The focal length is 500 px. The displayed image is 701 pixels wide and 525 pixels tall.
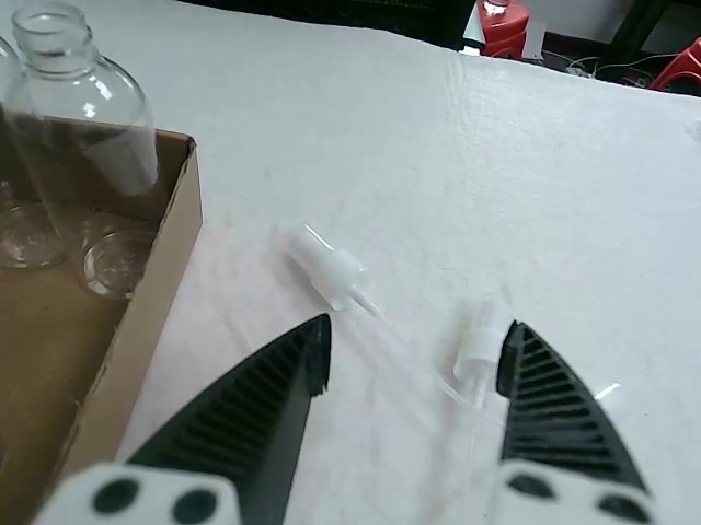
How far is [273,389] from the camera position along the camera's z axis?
0.354 feet

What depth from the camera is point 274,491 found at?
0.318 feet

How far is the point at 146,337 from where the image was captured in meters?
0.182

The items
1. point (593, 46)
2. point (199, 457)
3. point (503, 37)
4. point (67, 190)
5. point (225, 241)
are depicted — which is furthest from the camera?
point (593, 46)

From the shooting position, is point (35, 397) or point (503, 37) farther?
point (503, 37)

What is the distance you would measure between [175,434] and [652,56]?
1.506 metres

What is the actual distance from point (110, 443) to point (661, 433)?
8.54 inches

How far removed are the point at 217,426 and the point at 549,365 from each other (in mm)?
72

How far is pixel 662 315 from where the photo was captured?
25.1 centimetres

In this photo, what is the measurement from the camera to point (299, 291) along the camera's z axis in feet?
0.749

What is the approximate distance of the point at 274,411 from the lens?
0.102 metres

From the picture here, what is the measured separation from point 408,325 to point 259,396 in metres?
0.129

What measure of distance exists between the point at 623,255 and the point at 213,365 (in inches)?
8.77

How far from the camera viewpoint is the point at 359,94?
12.95 inches

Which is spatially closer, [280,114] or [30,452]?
[30,452]

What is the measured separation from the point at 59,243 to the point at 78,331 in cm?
3.9

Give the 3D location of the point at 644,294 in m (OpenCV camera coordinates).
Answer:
(0.155, 0.020, 0.258)

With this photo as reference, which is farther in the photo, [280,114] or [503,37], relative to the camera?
[503,37]

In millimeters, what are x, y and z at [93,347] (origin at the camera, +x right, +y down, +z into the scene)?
(-99, 36, 197)

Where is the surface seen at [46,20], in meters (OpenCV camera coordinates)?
(-0.080, -0.063, 0.133)

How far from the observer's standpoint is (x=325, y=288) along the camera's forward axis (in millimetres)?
219

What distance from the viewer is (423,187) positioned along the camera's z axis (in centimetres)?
28.3

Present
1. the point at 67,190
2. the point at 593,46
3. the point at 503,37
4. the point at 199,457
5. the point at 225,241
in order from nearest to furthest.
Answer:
1. the point at 199,457
2. the point at 67,190
3. the point at 225,241
4. the point at 503,37
5. the point at 593,46
